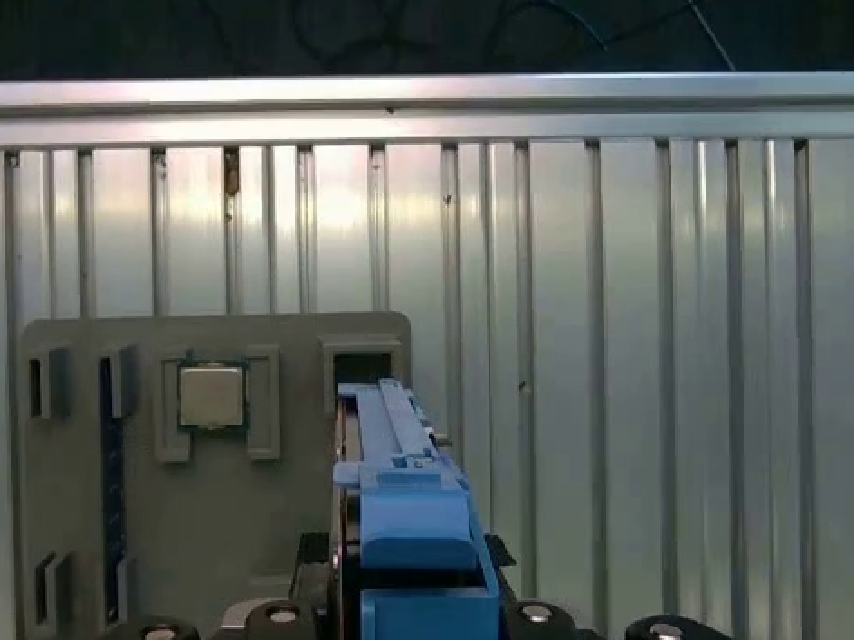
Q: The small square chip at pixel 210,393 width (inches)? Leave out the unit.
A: 1.3
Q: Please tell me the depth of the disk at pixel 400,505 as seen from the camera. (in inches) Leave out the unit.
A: 4.7
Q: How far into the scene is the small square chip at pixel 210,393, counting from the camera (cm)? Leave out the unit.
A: 37.1
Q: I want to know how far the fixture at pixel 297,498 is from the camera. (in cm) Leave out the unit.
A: 38.4
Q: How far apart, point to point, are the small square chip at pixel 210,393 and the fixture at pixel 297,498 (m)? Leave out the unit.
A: 0.074
